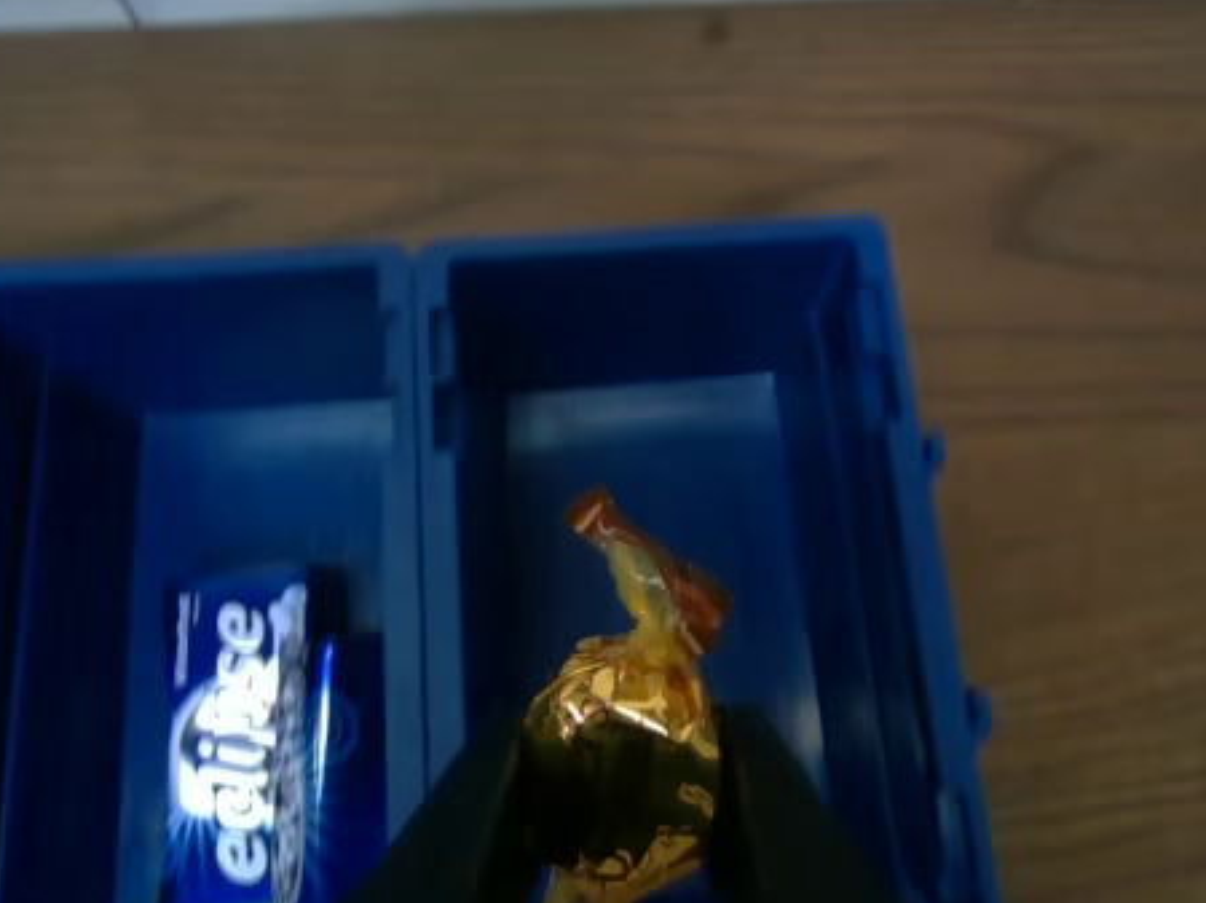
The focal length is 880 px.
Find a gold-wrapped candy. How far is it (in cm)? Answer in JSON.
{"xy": [623, 735], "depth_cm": 7.8}
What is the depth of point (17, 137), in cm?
27.3
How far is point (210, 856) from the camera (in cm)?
19.7
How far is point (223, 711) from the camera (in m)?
0.203
